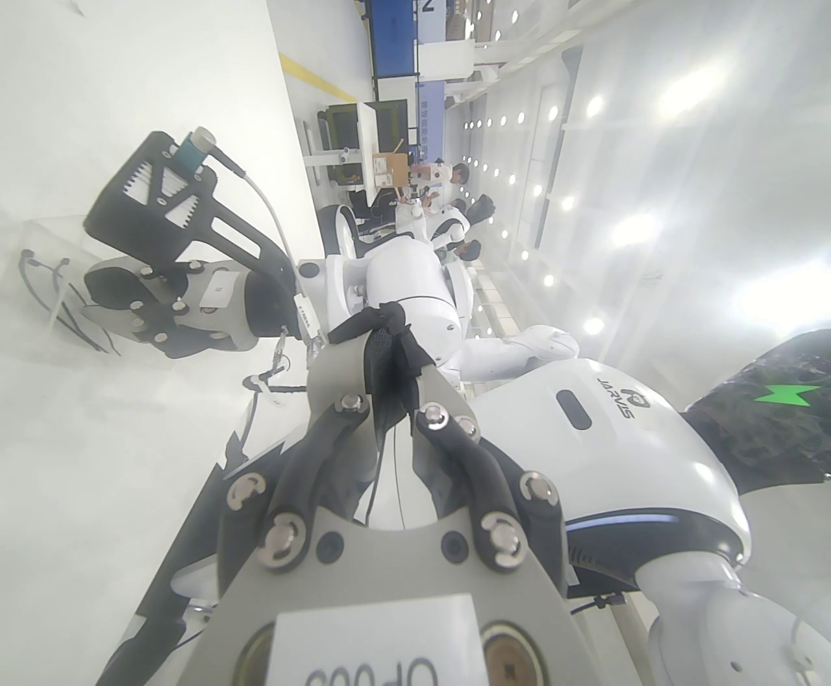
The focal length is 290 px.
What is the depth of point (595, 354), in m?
4.71
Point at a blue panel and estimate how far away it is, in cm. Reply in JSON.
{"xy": [389, 32], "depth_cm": 429.7}
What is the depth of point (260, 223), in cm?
49.7
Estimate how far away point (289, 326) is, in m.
0.23
